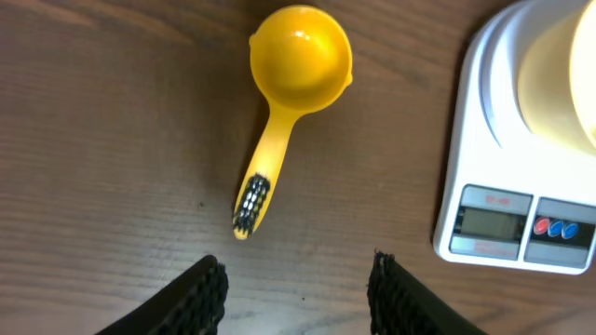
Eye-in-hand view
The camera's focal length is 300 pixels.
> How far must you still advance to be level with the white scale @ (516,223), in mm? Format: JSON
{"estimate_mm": 126}
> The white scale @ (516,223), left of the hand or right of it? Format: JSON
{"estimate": "right"}
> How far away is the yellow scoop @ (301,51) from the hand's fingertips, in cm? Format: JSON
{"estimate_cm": 16.1}
